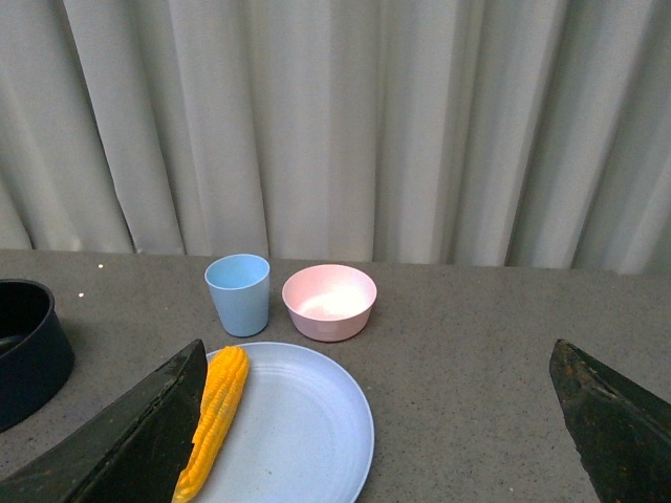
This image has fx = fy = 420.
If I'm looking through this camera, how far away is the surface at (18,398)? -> 408 mm
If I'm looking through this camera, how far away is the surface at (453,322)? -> 549 mm
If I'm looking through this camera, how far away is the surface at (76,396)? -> 448 mm
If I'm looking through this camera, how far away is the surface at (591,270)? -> 662 mm
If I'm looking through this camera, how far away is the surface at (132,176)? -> 612 mm
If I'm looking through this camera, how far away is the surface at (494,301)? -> 589 mm
